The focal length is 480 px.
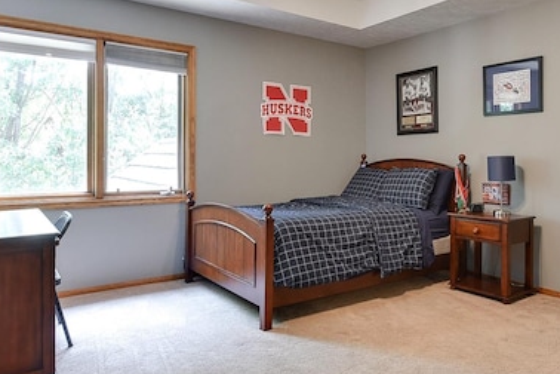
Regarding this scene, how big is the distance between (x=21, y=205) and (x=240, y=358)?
2.07 m

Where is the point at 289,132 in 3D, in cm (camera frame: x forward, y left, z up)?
(491, -11, 56)

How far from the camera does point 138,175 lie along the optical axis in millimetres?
4280

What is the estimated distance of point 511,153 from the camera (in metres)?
3.83

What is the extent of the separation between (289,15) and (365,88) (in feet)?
5.16

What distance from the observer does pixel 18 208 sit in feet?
12.3

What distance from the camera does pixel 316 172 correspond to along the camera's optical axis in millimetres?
5125

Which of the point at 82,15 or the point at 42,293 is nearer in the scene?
the point at 42,293

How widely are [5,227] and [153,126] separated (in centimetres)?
183

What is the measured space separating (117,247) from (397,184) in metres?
2.43

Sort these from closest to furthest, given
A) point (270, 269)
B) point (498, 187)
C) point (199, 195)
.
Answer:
point (270, 269) → point (498, 187) → point (199, 195)

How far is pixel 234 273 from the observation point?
3.53 meters

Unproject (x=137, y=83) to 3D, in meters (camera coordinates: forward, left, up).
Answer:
(4.22, 1.20, 0.89)

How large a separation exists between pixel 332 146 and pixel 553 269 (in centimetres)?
249

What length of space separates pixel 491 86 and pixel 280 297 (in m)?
2.51

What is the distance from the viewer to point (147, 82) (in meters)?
4.26

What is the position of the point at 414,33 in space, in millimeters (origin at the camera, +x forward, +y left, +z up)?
(4587, -1347, 1541)

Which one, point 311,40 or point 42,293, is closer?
point 42,293

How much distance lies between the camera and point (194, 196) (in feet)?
14.6

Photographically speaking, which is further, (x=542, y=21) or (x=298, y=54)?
(x=298, y=54)

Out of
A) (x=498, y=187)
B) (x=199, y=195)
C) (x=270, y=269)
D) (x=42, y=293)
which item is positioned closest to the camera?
(x=42, y=293)

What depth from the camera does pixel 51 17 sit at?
3753 millimetres

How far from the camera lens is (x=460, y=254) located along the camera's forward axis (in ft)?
13.6
